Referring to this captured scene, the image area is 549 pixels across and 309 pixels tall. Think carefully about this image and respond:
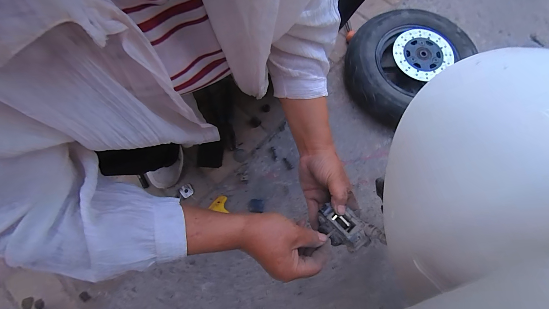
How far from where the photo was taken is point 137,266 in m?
0.238

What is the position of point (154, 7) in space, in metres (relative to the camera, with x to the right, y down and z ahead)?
(-0.113, -0.137, 0.217)

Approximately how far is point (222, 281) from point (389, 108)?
580 mm

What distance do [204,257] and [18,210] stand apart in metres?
0.414

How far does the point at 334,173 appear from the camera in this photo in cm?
34.9

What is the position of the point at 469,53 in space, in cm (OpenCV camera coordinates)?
(52.4, -27.1, 62.2)

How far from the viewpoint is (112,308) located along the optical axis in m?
0.513

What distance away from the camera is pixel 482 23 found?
75.6cm

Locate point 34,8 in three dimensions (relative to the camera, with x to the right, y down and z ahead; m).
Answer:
(-0.141, -0.086, 0.136)

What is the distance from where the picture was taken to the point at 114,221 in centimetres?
23.2

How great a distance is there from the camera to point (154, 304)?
524mm

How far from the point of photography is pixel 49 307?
0.517 meters

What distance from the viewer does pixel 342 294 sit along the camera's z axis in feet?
1.778

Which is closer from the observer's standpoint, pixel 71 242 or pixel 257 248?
pixel 71 242

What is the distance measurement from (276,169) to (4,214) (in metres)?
0.481

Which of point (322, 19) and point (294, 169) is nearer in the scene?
point (322, 19)

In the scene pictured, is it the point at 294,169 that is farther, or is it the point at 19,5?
the point at 294,169

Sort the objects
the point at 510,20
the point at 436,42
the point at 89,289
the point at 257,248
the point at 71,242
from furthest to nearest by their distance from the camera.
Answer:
the point at 510,20
the point at 436,42
the point at 89,289
the point at 257,248
the point at 71,242

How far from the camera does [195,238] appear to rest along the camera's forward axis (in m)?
0.263

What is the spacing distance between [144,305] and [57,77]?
21.52 inches

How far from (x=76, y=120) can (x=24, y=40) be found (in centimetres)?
6.3

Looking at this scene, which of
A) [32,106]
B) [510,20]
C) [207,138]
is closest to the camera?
[32,106]

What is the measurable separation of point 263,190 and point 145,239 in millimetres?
371
